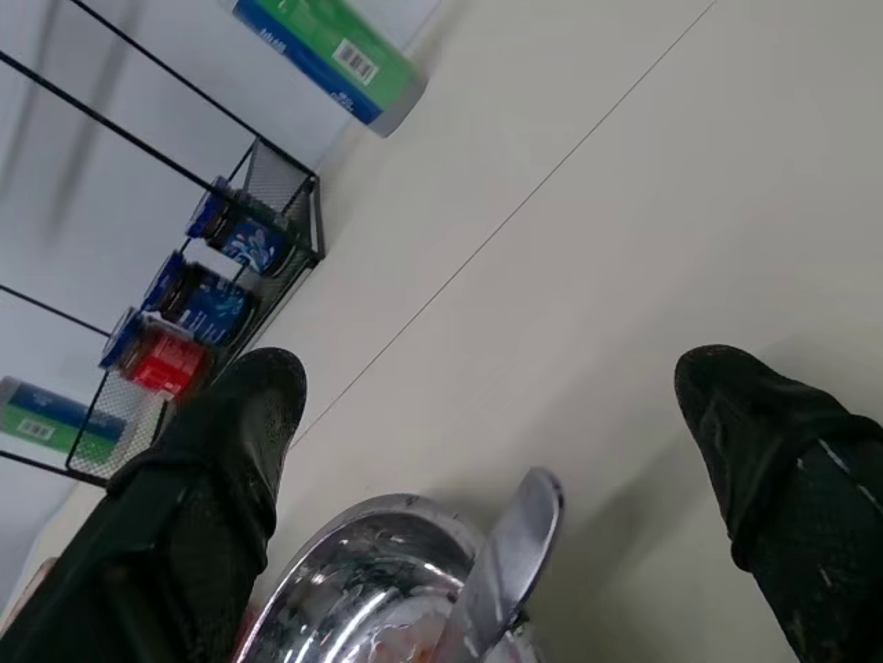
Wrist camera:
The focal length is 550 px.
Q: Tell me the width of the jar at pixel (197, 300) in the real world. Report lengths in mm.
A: About 54 mm
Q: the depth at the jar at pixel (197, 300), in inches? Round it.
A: About 18 in
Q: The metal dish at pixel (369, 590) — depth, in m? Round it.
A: About 0.17 m
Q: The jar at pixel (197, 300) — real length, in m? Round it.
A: About 0.08 m
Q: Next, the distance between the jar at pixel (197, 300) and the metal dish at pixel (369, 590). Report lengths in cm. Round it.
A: About 35 cm
